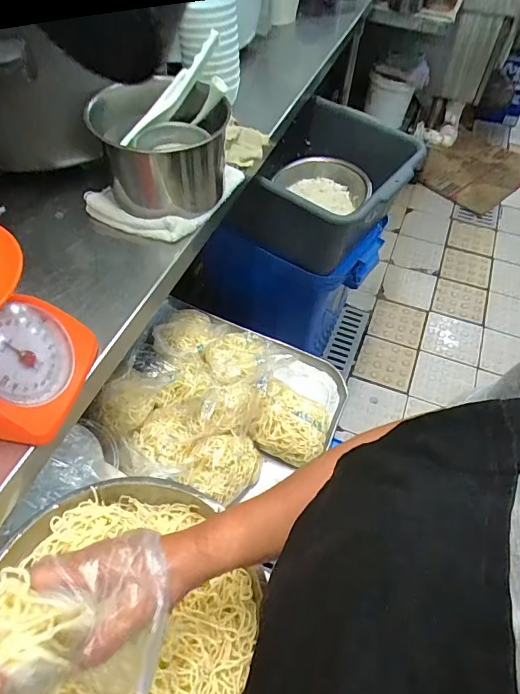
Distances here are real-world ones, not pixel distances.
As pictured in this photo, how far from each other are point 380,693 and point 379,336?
1.539m

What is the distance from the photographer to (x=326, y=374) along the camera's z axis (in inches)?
33.14

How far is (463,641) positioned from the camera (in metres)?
0.151

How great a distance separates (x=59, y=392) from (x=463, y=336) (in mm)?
1532

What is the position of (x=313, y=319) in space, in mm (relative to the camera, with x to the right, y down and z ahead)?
(189, -95, 1573)

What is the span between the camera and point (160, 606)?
30.2 cm

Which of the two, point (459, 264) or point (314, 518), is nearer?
point (314, 518)

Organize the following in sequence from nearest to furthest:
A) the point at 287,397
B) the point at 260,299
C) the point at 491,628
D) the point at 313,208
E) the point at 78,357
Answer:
the point at 491,628
the point at 78,357
the point at 287,397
the point at 313,208
the point at 260,299

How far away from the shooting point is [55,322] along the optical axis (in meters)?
0.489

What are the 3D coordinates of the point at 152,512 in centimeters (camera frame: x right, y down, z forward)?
(-12.4, 19.0, 51.4)

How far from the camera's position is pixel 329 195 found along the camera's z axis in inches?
42.08

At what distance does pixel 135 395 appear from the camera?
675 millimetres

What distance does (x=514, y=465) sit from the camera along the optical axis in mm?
187

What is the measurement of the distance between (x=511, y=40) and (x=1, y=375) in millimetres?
2397

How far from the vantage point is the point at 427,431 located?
0.752 ft

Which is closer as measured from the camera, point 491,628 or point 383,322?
point 491,628

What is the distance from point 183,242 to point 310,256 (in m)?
0.411

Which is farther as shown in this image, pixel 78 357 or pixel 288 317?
pixel 288 317

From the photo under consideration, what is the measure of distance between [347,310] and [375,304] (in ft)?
0.450

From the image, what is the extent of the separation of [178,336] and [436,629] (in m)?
0.638

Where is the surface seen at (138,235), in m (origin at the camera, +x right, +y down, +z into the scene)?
(-0.182, -0.166, 0.666)

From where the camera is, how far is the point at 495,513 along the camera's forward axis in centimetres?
17.4

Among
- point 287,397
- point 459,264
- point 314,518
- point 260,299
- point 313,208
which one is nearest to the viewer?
point 314,518
